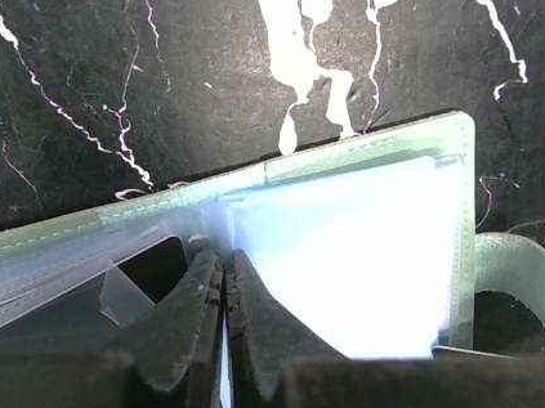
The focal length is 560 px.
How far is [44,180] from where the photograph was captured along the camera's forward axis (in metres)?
0.128

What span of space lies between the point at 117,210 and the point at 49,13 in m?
0.047

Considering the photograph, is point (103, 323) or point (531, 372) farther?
point (103, 323)

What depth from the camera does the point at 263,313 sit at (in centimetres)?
9.7

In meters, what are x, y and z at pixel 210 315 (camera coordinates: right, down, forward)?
(-0.011, 0.020, 0.098)

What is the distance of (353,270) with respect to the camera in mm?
158

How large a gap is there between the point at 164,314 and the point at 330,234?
2.58 inches

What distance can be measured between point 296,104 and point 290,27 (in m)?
0.019

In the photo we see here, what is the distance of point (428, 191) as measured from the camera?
0.506ft

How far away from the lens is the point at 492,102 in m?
0.154

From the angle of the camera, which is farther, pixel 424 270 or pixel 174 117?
pixel 424 270

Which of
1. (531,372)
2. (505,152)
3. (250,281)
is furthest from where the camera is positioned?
(505,152)

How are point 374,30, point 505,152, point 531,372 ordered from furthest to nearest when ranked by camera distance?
point 505,152, point 374,30, point 531,372

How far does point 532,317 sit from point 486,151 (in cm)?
6.7

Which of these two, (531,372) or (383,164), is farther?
(383,164)

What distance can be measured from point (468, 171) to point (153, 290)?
3.64 inches

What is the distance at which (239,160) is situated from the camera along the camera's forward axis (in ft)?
0.461

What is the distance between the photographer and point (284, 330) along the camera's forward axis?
0.295 ft

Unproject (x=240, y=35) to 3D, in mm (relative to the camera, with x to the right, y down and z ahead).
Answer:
(-7, -39, 127)

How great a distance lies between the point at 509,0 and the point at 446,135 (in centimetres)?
3.7

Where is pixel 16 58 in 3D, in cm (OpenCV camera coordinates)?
(-5.5, -3.1, 11.5)

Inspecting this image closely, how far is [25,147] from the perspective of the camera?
12.4cm

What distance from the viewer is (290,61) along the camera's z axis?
13.3cm
